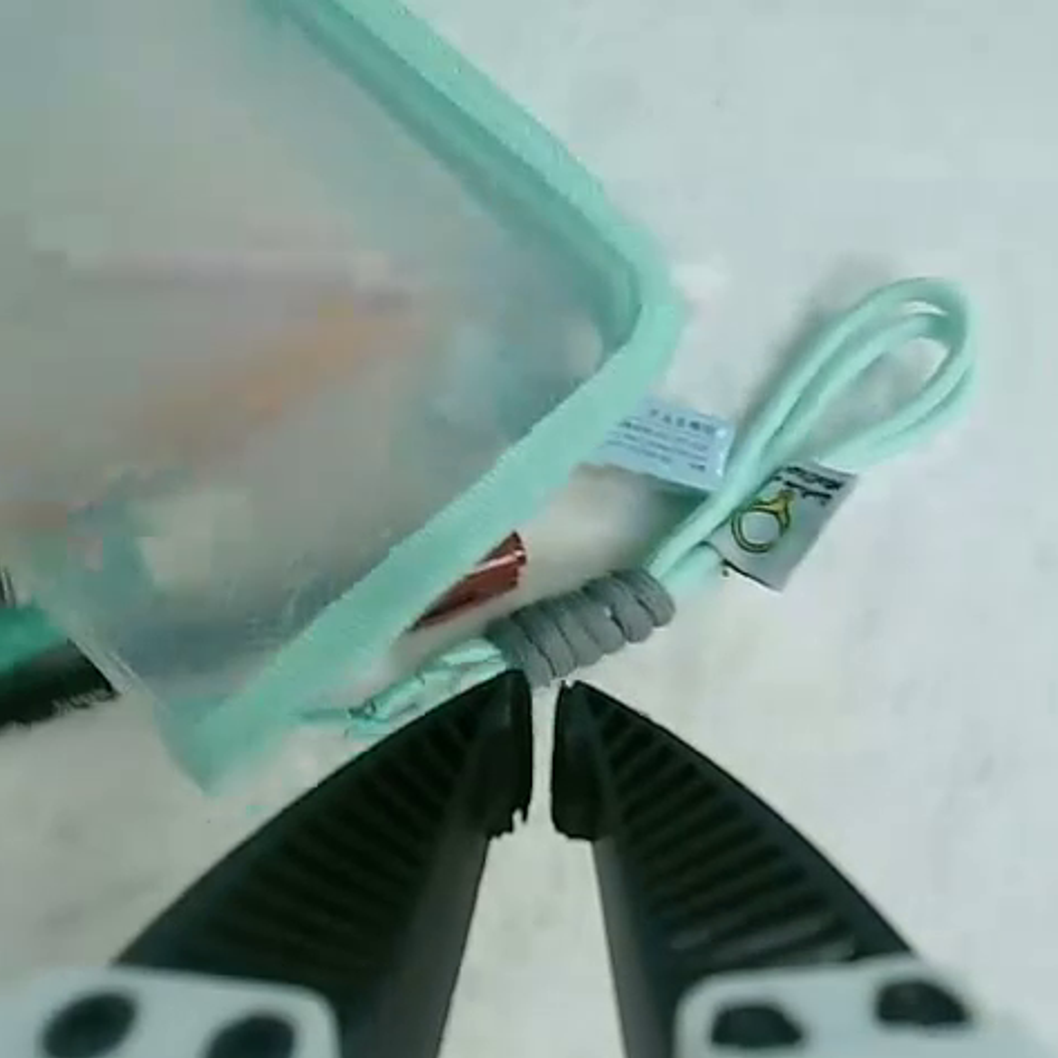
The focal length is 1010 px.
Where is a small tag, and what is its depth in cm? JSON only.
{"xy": [770, 535], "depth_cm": 22.2}
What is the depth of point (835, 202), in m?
0.236
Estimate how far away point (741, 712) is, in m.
0.224
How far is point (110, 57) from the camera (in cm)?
21.3
